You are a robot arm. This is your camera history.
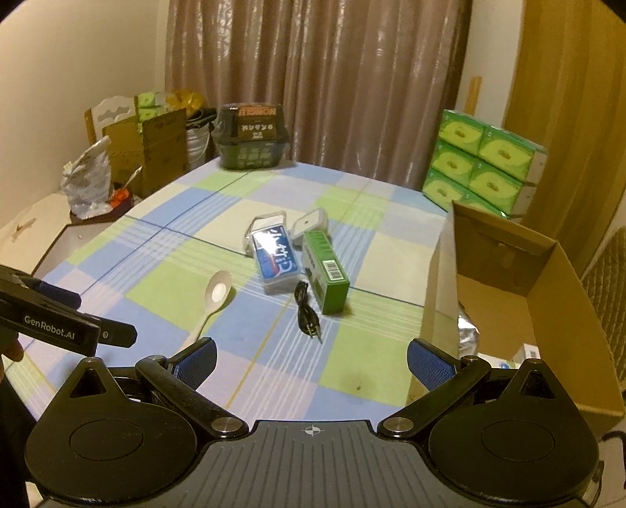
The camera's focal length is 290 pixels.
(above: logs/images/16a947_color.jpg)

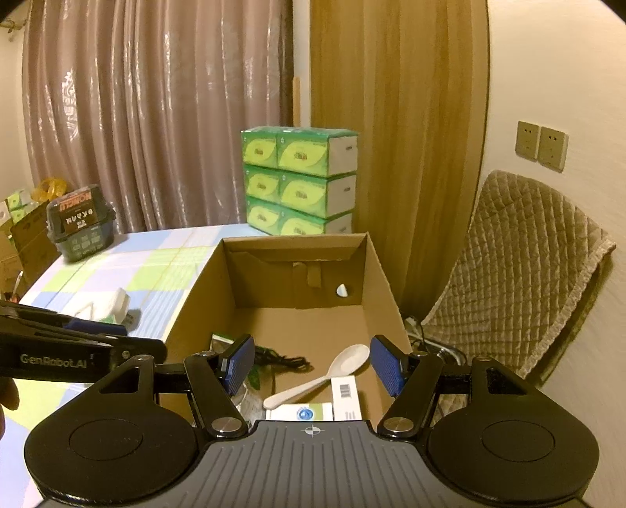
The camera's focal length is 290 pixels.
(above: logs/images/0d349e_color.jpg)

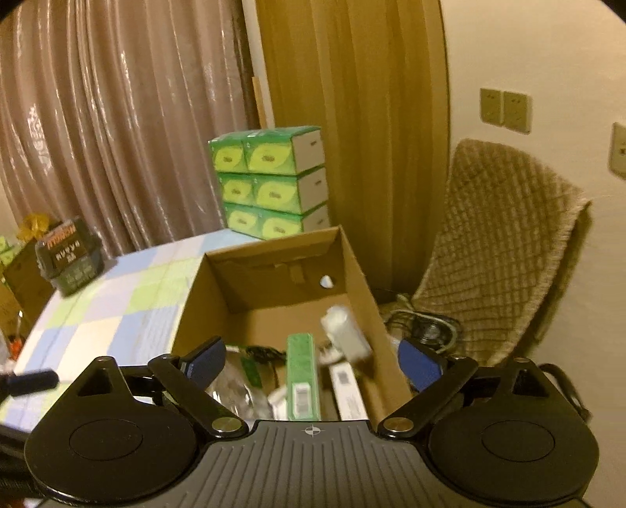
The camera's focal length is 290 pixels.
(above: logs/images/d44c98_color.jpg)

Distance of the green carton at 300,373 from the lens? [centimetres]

29.0

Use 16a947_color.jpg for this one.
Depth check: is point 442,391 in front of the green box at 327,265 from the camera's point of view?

Yes.

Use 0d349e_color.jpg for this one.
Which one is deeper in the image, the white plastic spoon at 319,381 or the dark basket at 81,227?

dark basket

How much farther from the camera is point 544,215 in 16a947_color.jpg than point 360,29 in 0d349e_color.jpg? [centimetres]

13.0

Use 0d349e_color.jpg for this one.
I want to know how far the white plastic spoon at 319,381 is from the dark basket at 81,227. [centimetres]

69.4

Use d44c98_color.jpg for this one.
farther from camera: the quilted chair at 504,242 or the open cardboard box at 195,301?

quilted chair

